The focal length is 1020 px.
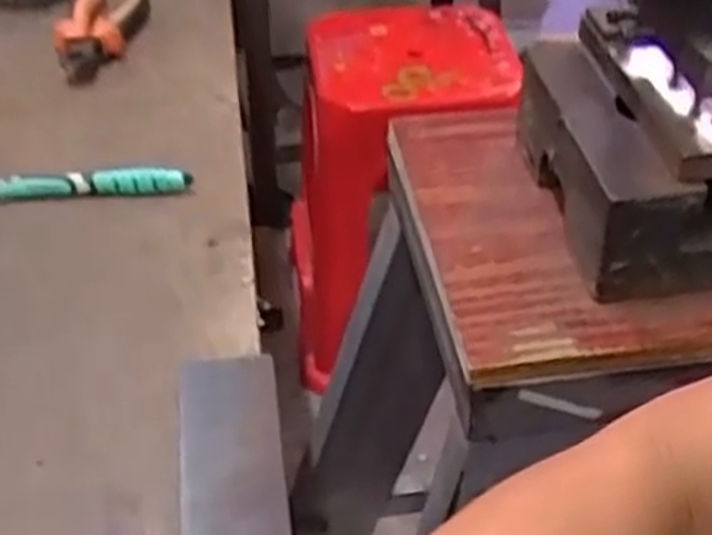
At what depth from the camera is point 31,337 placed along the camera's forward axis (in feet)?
1.88

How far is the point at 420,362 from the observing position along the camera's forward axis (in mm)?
972

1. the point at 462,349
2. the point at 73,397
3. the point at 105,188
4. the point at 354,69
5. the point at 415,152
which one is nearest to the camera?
the point at 73,397

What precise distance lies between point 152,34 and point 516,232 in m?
0.35

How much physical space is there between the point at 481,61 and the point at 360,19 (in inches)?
8.08

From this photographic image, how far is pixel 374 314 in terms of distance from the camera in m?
0.90

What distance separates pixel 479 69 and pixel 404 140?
0.62 metres

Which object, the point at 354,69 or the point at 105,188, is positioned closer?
the point at 105,188

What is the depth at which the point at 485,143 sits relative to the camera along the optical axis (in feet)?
2.63

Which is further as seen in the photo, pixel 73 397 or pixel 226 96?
pixel 226 96

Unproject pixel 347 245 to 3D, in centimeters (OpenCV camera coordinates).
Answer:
(-1.2, -3.1, 150.2)

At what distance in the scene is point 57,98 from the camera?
79.6cm

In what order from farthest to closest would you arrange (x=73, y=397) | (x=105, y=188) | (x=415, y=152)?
1. (x=415, y=152)
2. (x=105, y=188)
3. (x=73, y=397)

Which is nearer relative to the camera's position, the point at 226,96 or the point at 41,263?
the point at 41,263

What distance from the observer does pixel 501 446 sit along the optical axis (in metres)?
0.64

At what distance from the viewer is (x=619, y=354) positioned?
0.61 m

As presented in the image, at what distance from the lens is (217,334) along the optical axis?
580 mm

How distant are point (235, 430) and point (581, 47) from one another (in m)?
0.41

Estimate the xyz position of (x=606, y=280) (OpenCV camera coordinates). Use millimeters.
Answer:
(158, 8, 633)

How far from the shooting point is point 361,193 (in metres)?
1.46

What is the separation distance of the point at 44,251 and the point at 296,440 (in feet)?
2.95

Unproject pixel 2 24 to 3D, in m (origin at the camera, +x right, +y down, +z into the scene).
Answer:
(-0.293, -0.201, 0.899)

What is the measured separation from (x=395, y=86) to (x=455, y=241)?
0.69 metres
